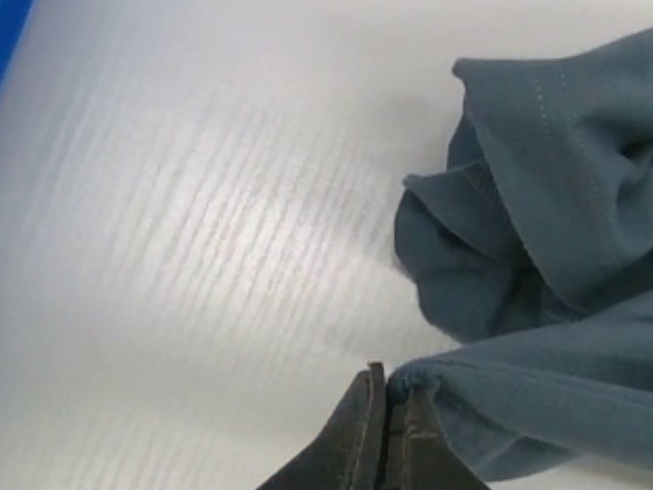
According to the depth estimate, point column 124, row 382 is 26.4 cm from the camera.
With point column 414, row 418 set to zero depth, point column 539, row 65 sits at 8.9 cm.
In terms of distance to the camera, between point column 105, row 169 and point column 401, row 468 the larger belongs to point column 105, row 169.
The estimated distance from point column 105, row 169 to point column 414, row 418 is 17.9 cm.
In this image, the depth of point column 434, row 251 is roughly 25.9 cm.
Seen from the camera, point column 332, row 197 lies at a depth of 27.2 cm.
